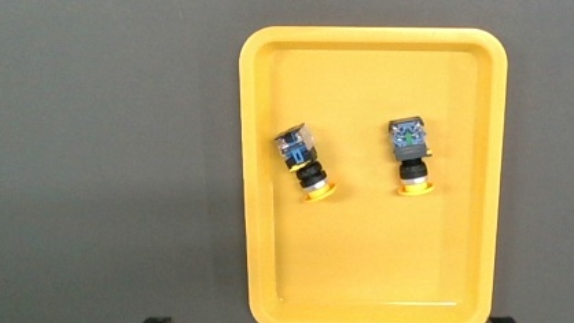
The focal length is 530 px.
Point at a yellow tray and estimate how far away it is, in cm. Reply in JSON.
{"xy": [368, 260], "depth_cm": 59.9}
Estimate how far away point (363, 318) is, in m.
0.603
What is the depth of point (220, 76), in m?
0.561
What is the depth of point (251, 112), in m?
0.542
